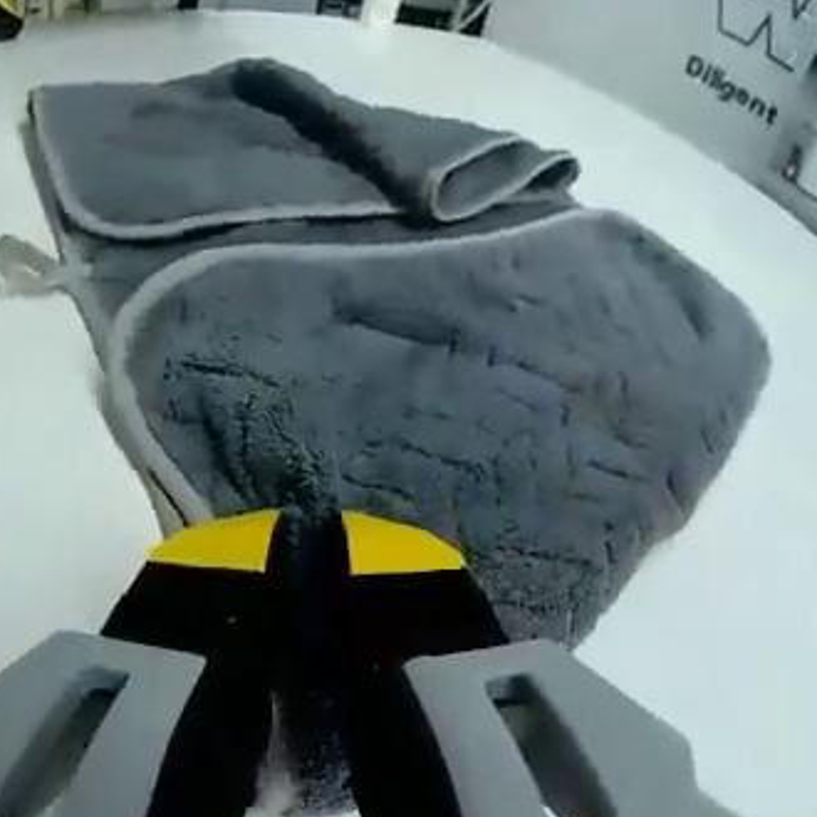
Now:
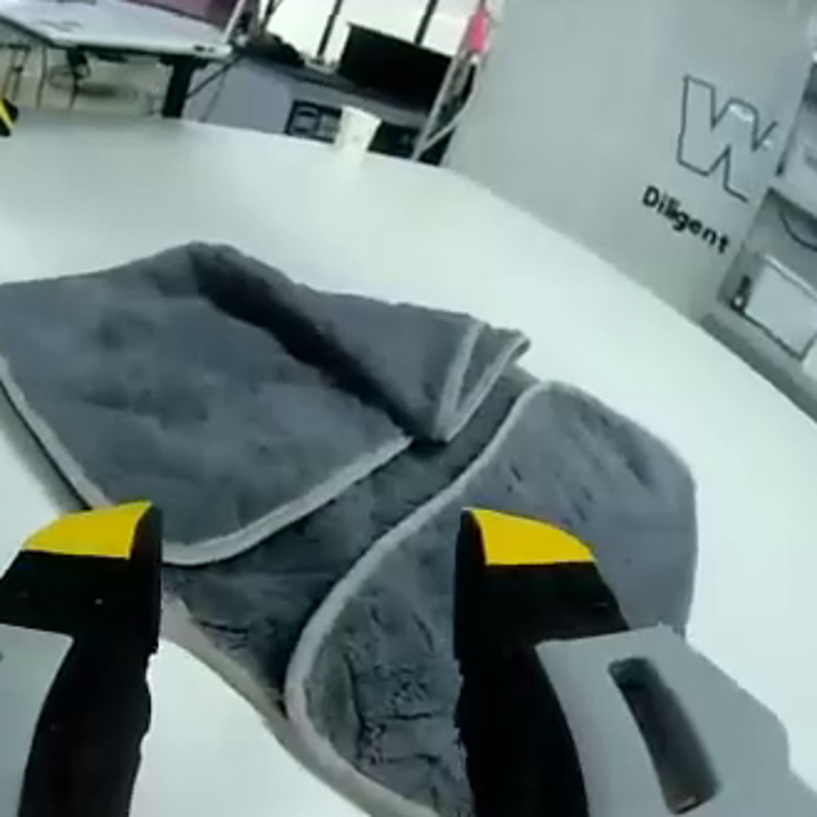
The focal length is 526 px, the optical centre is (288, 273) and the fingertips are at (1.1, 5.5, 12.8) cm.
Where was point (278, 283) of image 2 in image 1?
[309, 85]
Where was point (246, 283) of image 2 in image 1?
[281, 85]
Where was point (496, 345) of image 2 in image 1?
[533, 158]
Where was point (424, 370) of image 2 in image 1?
[427, 153]
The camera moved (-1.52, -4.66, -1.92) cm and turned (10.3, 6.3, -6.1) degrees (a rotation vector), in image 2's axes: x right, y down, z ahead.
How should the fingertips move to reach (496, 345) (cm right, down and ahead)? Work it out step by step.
Same point in image 1: (533, 158)
Lens distortion: too large to triangulate
Depth by eye ≈ 32.1 cm
Right of the camera ≈ 13.5 cm
Down from the camera ≈ 4.7 cm
From the fingertips = (right, down, depth) − fingertips = (13.5, 4.7, 32.1) − (1.1, 5.5, 12.8) = (12.4, -0.8, 19.3) cm
Between the fingers? no
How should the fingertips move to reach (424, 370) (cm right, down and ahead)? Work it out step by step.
Same point in image 1: (427, 153)
Lens distortion: too large to triangulate
Depth by eye ≈ 29.0 cm
Right of the camera ≈ 7.8 cm
Down from the camera ≈ 5.5 cm
From the fingertips = (right, down, depth) − fingertips = (7.8, 5.5, 29.0) − (1.1, 5.5, 12.8) = (6.7, 0.0, 16.2) cm
Between the fingers? no
